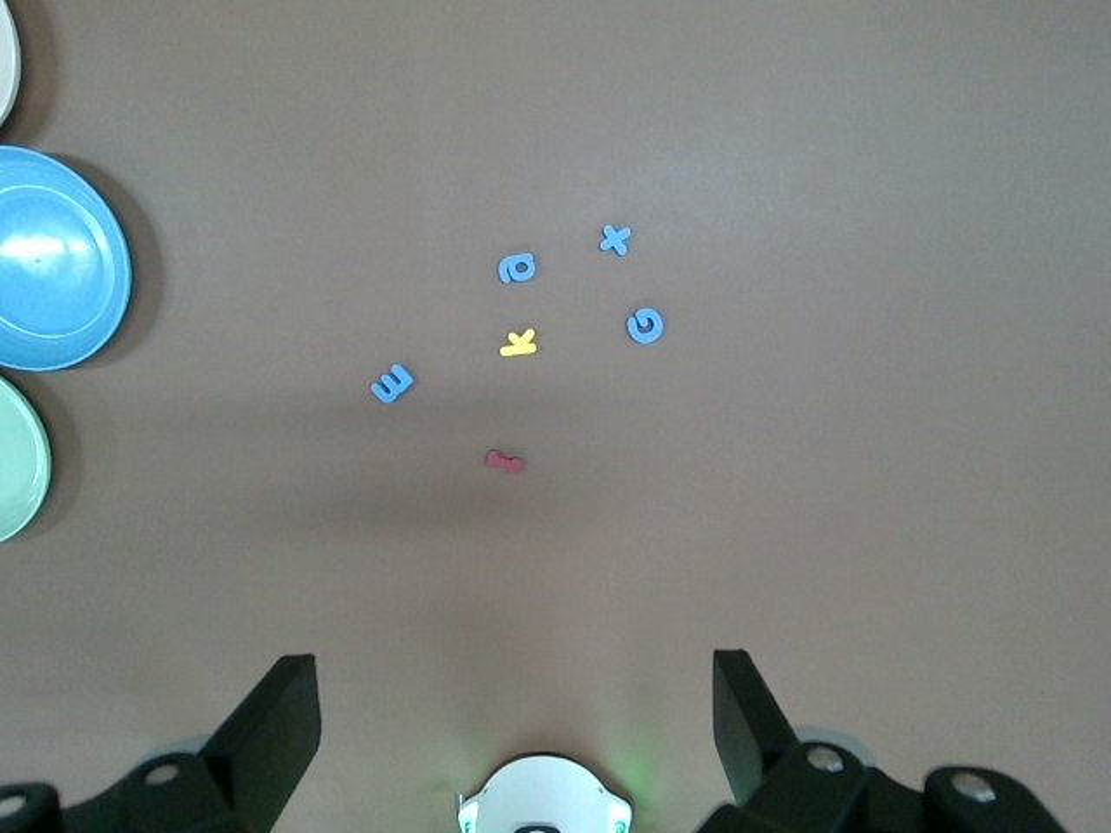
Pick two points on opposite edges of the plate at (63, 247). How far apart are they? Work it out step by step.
Actual size: about 18.0 cm
Edges: (65, 167), (65, 367)
Size in pixels = 367 - 167 = 200 px
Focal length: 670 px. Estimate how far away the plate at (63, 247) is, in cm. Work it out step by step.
Depth = focal length * actual size / size in pixels = 670 * 18.0 / 200 = 60.3 cm
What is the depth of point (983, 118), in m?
0.578
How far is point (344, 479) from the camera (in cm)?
66.5
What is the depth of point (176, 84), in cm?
59.0
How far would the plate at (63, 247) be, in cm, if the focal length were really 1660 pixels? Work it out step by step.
Depth = focal length * actual size / size in pixels = 1660 * 18.0 / 200 = 149.4 cm
